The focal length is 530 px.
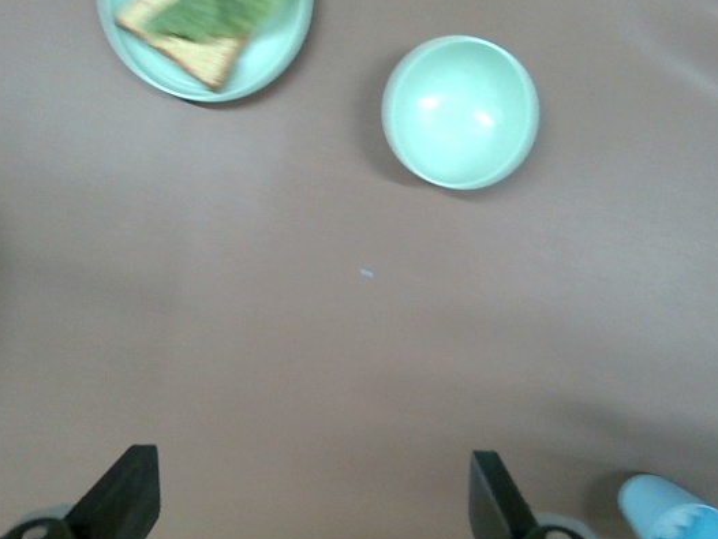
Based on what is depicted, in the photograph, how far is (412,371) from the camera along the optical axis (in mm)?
562

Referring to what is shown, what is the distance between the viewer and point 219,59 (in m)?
0.510

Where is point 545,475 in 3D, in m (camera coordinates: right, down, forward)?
(0.203, 0.224, 0.572)

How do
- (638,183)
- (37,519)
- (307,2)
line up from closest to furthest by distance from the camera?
(37,519)
(307,2)
(638,183)

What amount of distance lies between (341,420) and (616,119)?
42.1 centimetres

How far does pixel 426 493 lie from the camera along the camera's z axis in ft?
1.881

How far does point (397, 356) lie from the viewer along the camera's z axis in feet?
1.838

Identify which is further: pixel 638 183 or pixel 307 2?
pixel 638 183

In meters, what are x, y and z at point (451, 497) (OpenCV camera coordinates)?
(0.101, 0.249, 0.574)

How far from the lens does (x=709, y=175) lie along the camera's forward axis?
21.50 inches

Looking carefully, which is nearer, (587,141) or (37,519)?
(37,519)

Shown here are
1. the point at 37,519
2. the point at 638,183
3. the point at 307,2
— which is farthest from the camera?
the point at 638,183

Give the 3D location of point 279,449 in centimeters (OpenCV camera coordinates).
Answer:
(-8.7, 19.6, 56.8)

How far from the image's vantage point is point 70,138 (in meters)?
0.539

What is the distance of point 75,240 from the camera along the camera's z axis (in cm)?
54.8

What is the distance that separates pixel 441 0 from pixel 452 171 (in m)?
0.172

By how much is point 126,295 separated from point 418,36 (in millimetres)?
402

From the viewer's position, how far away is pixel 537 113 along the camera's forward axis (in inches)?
19.43

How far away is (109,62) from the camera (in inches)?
20.96

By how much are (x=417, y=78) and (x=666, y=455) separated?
0.478m

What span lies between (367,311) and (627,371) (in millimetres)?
284

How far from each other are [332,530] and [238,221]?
0.352 m
